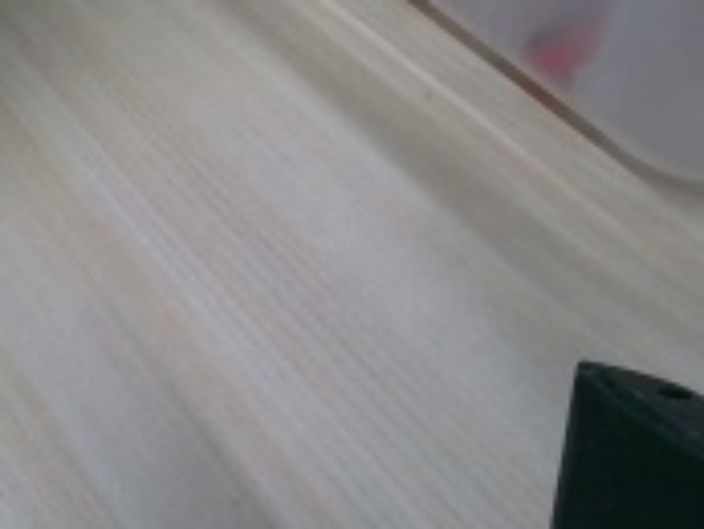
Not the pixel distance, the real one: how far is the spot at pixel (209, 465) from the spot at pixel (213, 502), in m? 0.007 m
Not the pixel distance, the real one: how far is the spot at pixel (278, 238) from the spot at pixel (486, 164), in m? 0.042 m
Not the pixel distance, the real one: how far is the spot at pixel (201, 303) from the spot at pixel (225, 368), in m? 0.015 m
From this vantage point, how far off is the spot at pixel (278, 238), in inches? 6.8 in
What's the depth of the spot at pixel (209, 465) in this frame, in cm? 14.6 cm
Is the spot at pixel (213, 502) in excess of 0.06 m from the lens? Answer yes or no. yes
